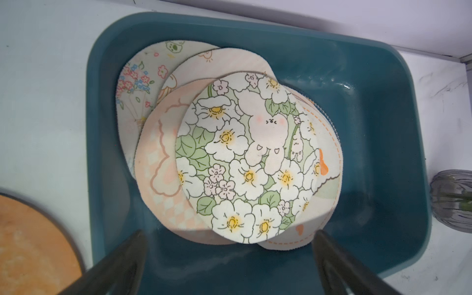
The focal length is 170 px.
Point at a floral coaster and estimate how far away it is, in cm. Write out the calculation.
Location: (246, 145)
Endpoints: (194, 209), (299, 105)
Apparent size = √((299 − 194)² + (209 − 105)²) = 148 px
Physical size ≈ 17.3 cm
Depth = focal length × physical size ÷ apparent size = 170 × 17.3 ÷ 148 = 19.9 cm
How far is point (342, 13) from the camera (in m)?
0.26
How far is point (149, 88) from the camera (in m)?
0.16
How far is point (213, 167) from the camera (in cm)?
18.6
